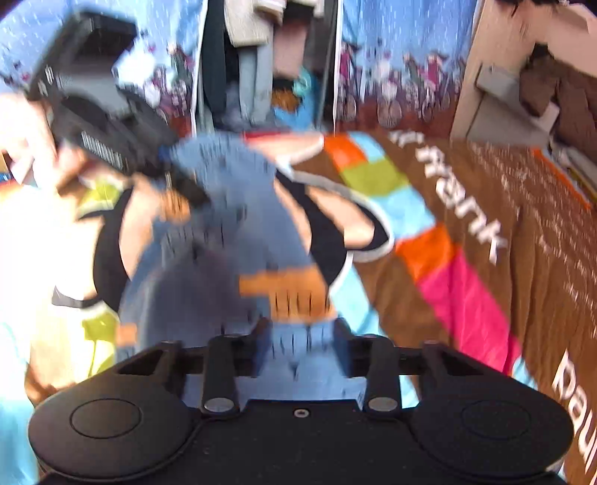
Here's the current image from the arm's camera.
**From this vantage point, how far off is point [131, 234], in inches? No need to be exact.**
9 inches.

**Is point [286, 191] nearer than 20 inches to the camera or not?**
Yep.

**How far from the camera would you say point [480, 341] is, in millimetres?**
226 millimetres.

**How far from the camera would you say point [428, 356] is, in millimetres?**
75 millimetres.

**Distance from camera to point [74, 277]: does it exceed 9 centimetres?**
Yep.

